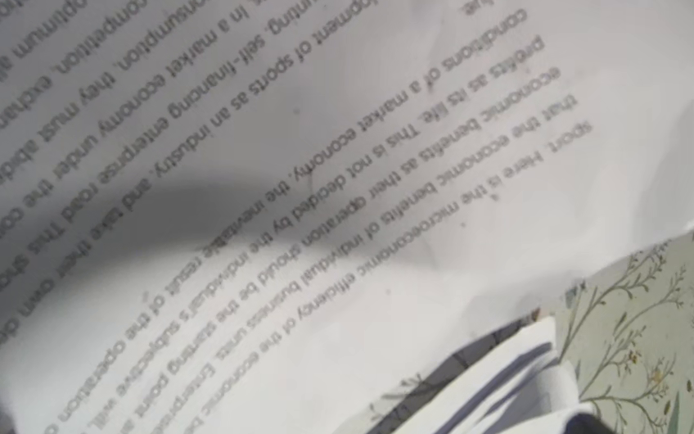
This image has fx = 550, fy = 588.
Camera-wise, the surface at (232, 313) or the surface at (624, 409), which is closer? surface at (232, 313)
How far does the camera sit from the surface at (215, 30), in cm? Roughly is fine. 10
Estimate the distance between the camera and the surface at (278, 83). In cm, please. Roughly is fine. 11
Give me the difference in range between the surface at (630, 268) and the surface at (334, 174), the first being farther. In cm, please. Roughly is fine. 15
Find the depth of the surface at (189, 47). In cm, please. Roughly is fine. 10
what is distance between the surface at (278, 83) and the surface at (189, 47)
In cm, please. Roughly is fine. 2
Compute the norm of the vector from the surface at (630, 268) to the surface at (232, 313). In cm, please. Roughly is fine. 22
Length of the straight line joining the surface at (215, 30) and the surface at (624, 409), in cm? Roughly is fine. 26
